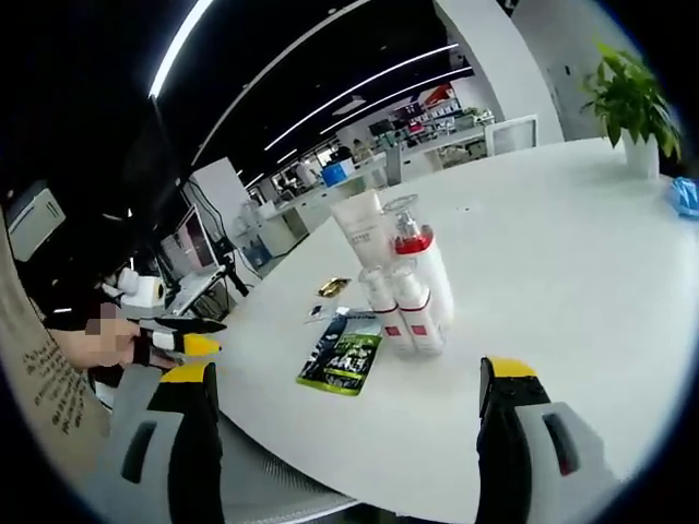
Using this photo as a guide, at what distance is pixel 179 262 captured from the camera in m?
3.973

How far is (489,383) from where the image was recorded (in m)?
0.072

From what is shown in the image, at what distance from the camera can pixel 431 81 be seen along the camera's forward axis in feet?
12.712

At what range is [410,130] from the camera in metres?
4.285

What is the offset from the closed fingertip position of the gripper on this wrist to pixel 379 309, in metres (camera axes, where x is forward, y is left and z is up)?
(0.099, -0.021, 0.007)

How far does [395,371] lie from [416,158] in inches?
92.08

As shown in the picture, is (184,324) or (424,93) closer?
(184,324)

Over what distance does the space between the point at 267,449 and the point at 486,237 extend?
1.607 feet

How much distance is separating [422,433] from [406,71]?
235.44 inches

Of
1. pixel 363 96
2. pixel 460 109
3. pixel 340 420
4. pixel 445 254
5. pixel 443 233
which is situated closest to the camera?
pixel 340 420

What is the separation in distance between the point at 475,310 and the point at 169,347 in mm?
397

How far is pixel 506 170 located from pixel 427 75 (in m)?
5.343

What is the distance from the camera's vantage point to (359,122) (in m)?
4.931

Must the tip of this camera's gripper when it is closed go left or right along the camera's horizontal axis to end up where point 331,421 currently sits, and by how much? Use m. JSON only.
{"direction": "left", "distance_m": 0.029}

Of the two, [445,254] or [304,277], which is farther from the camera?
[304,277]

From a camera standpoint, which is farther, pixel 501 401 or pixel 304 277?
pixel 304 277

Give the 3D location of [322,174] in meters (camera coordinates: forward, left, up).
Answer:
(2.945, 0.332, 1.188)

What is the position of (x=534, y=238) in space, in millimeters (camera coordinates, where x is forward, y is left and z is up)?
(292, -317, 39)

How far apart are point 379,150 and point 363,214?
17.812 feet

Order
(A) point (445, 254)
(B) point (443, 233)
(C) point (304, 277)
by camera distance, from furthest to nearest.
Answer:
1. (C) point (304, 277)
2. (B) point (443, 233)
3. (A) point (445, 254)

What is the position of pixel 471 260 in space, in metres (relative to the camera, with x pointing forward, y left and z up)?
(0.345, -0.207, 0.002)

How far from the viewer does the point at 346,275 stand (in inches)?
20.56

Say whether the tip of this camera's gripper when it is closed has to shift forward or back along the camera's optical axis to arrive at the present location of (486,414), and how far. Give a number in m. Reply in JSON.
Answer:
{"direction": "back", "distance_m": 0.066}

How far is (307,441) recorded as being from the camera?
201 mm

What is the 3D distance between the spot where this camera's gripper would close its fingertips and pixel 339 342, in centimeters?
21.7

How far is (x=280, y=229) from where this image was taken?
12.581 ft

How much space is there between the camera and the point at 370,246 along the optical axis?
25.4 centimetres
